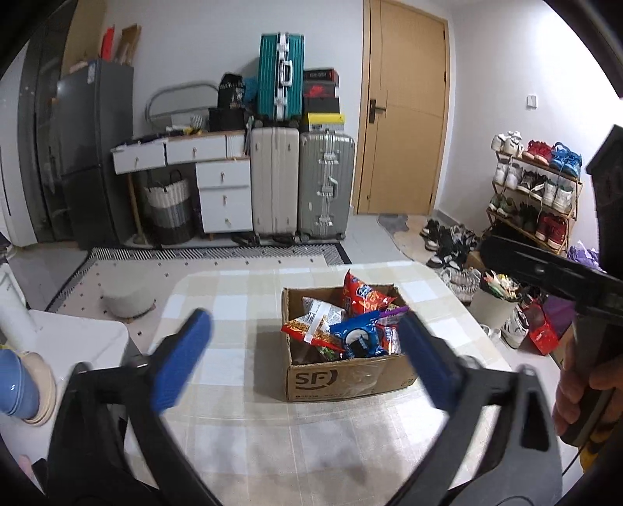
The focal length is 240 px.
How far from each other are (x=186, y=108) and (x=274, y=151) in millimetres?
967

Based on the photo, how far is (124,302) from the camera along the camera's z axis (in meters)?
1.072

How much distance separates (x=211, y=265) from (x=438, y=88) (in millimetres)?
3071

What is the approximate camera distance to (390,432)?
0.946 feet

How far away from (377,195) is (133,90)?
287.0 centimetres

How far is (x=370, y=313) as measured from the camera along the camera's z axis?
0.383 m

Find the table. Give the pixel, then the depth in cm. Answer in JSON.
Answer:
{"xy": [241, 424], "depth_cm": 30.6}

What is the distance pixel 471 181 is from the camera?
224.4cm

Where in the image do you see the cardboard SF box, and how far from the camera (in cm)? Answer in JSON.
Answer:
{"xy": [343, 380], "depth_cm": 32.4}

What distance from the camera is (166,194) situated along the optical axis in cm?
161.4

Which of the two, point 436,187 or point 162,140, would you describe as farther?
point 436,187

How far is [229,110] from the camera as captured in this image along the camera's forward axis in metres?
1.474

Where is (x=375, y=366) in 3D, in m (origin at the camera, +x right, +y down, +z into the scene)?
(0.106, 0.182, 0.313)

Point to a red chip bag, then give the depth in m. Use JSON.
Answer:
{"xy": [359, 297], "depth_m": 0.424}

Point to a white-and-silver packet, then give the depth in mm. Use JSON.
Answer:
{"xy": [321, 307], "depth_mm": 407}

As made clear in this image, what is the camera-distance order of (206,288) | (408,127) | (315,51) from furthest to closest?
(408,127) → (315,51) → (206,288)

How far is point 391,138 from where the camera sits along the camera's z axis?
92.50 inches

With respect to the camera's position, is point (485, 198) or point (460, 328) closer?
point (460, 328)

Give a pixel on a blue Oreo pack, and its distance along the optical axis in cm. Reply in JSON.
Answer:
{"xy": [356, 338], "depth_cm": 37.0}

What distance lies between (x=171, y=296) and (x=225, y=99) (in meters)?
1.541

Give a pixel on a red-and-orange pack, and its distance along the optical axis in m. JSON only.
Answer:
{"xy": [311, 331], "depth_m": 0.367}

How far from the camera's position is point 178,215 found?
5.769 ft

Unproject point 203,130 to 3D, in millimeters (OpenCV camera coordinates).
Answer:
(-819, -924, 1663)
